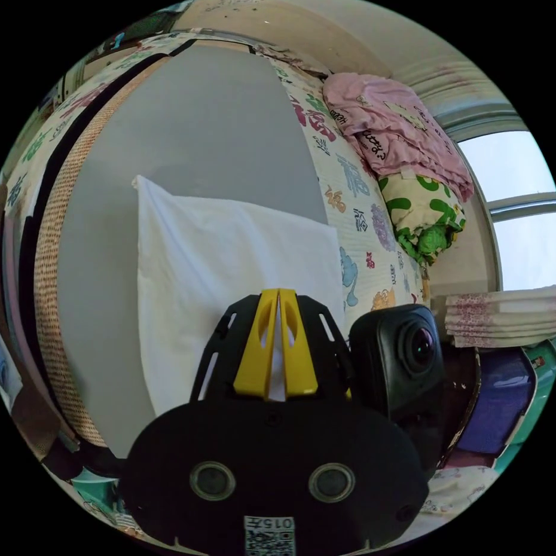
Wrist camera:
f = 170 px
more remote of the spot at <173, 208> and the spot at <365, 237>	the spot at <365, 237>
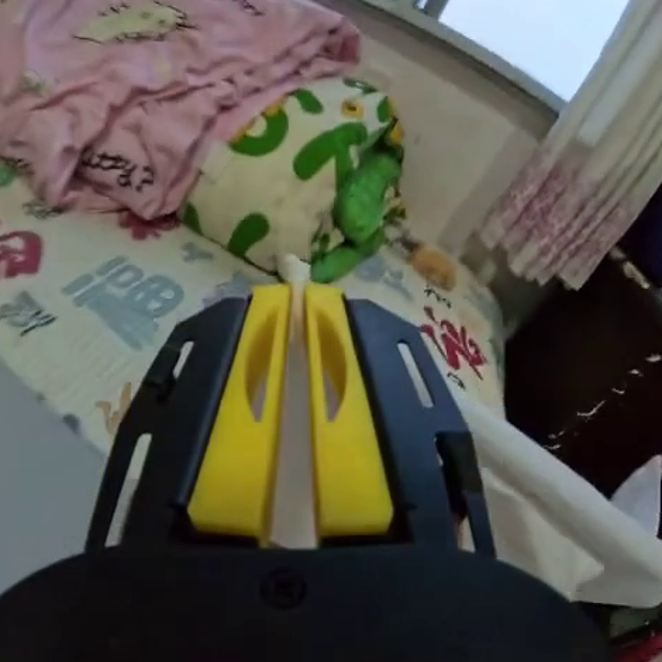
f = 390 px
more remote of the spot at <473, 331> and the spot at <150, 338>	the spot at <473, 331>
